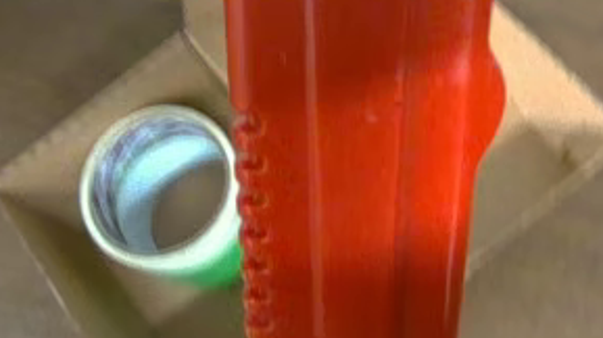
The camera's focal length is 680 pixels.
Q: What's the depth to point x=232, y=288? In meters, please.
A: 0.430
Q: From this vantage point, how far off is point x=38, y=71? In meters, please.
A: 0.506
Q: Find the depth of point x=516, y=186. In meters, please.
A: 0.418
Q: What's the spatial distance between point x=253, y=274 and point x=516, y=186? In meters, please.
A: 0.372
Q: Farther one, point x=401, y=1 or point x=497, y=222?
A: point x=497, y=222
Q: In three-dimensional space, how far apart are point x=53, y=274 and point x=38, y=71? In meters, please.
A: 0.188
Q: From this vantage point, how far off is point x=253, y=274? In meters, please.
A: 0.074
